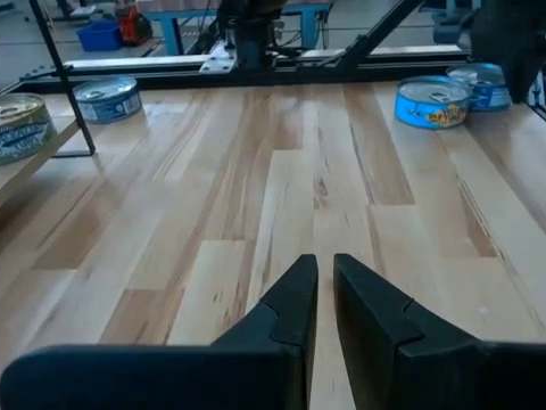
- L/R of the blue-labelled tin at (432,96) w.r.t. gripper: right
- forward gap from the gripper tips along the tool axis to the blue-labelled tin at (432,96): 34.2 cm
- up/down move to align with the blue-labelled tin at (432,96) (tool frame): up: 3.3 cm
